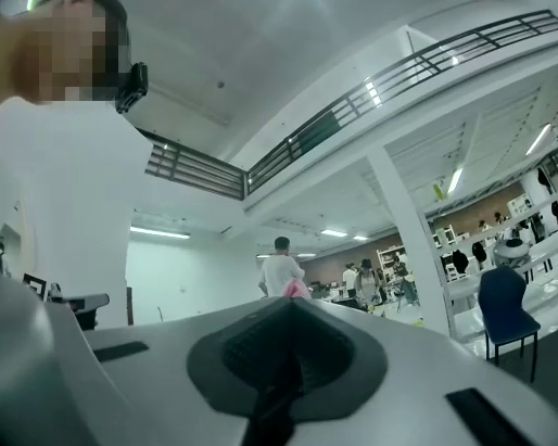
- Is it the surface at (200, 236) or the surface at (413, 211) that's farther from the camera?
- The surface at (200, 236).
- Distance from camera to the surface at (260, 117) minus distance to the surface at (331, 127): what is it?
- 1.32 m.
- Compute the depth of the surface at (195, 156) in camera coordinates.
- 3.08 m.
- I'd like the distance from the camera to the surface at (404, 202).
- 1.40 m.
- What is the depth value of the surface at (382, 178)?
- 1.59 m.
